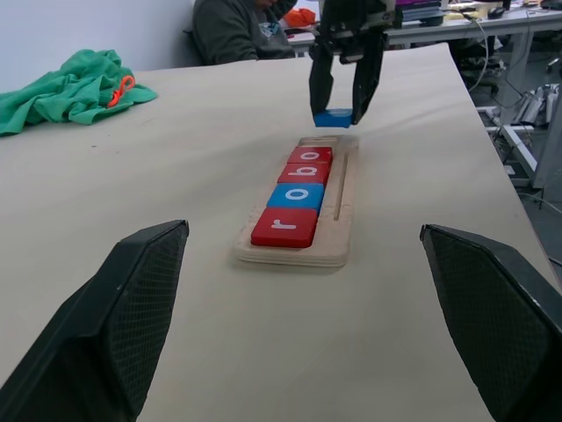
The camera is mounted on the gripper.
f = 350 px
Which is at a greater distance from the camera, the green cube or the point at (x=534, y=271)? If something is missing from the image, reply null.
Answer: null
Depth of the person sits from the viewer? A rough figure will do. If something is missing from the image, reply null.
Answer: 93 cm
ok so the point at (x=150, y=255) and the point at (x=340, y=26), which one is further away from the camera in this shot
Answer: the point at (x=340, y=26)
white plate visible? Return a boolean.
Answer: false
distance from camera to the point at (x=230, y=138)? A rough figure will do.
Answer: 35 cm
